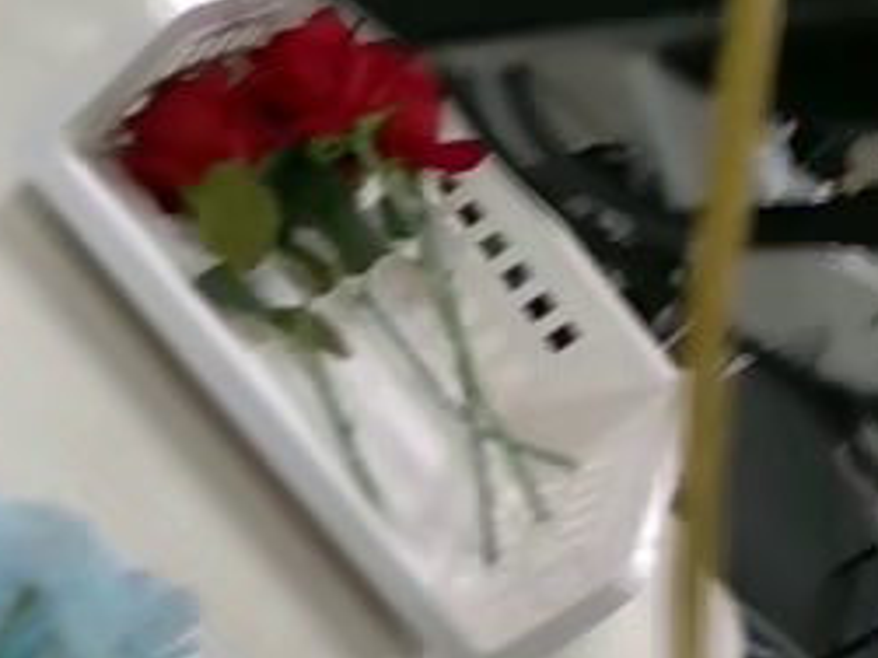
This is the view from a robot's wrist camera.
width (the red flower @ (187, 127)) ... 4.5 cm
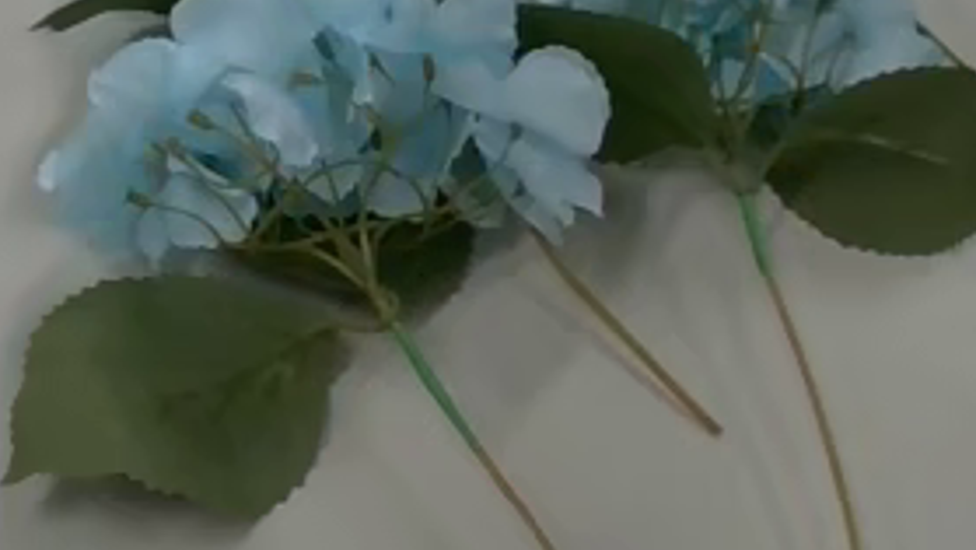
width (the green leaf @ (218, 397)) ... 8.9 cm
